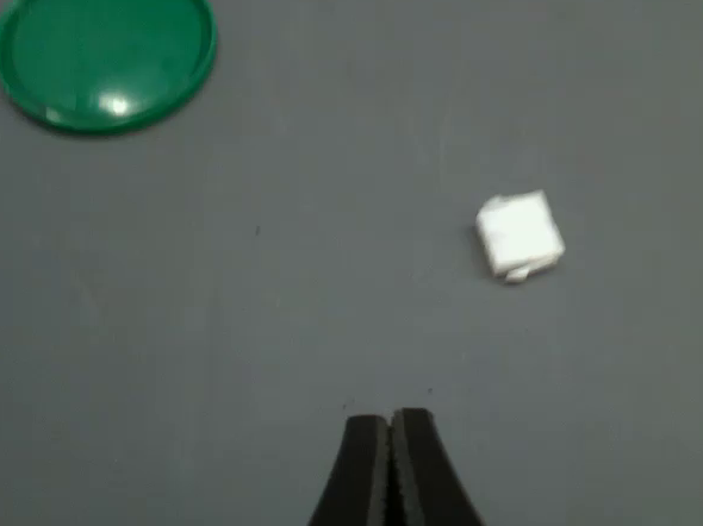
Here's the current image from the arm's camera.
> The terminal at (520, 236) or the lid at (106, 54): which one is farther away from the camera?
lid
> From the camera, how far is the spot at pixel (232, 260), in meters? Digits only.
0.263
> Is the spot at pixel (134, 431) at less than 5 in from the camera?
no
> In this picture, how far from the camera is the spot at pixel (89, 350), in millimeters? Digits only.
251
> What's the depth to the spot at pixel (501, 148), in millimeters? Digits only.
280
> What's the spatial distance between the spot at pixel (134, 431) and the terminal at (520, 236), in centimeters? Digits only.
14.7
